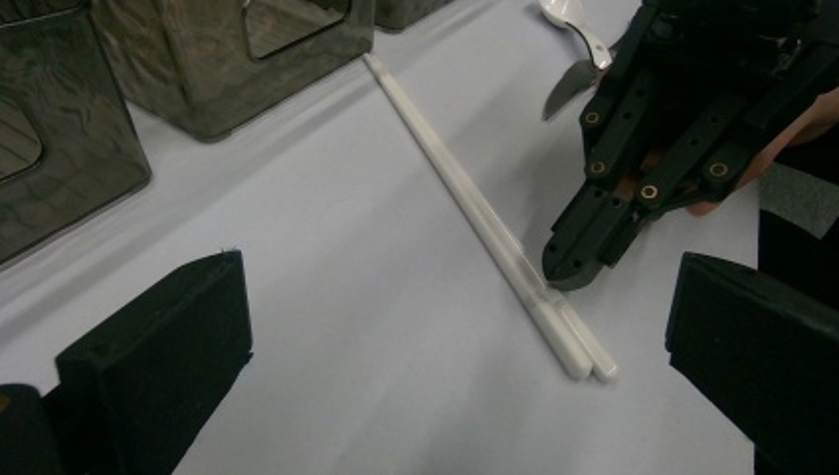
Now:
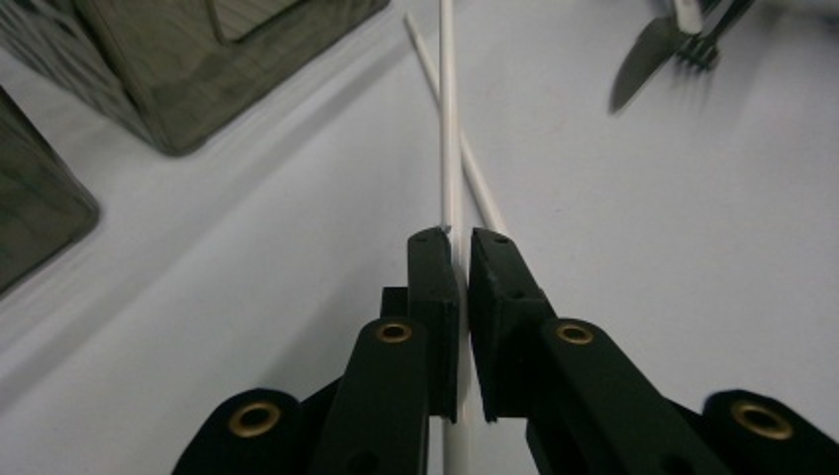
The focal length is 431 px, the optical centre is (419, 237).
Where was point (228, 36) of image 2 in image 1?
[255, 54]
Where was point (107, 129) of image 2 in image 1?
[157, 126]
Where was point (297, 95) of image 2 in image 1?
[301, 107]
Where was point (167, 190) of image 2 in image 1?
[201, 164]
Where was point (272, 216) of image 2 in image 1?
[281, 180]
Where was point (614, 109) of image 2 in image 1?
[546, 117]
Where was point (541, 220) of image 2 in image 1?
[488, 185]
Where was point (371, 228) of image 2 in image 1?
[356, 188]
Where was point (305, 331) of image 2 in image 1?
[306, 250]
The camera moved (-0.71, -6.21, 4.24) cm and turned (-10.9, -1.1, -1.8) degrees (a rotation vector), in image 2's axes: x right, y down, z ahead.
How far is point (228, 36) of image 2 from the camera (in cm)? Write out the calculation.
In image 1: (255, 54)
Lens distortion: small
Without the rotation = (255, 54) rotated by (10.9, 1.1, 1.8) degrees = (255, -57)
Shift in y = -57 - 36 = -93 px
Pixels from centre = -57 - 237 = -294 px
Depth = (focal length * move down - pixels from centre * move ahead) / shift = (431 * (-6.21) - (-294) * 4.24) / (-93) = (-2676.51 - (-1246.56)) / (-93) = -1429.95 / (-93) = 15.4 cm
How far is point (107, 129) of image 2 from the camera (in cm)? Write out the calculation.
In image 1: (157, 126)
Lens distortion: small
Without the rotation = (157, 126) rotated by (10.9, 1.1, 1.8) degrees = (155, 26)
Shift in y = 26 - 129 = -103 px
Pixels from centre = 26 - 237 = -211 px
Depth = (focal length * move down - pixels from centre * move ahead) / shift = (431 * (-6.21) - (-211) * 4.24) / (-103) = (-2676.51 - (-894.64)) / (-103) = -1781.87 / (-103) = 17.3 cm
